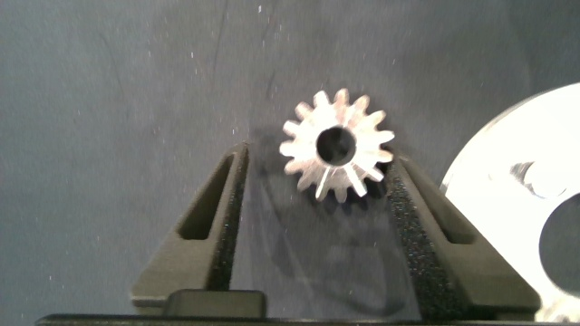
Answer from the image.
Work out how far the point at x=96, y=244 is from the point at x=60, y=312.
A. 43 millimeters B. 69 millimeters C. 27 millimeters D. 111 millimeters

A. 43 millimeters

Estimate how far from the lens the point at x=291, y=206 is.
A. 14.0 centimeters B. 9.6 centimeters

A. 14.0 centimeters

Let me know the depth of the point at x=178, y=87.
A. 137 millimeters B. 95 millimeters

A. 137 millimeters

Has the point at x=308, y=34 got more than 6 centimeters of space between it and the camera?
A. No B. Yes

B. Yes

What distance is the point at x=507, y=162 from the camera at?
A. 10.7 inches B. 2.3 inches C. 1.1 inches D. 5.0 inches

D. 5.0 inches

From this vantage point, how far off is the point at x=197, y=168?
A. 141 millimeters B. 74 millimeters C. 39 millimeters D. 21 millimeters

A. 141 millimeters

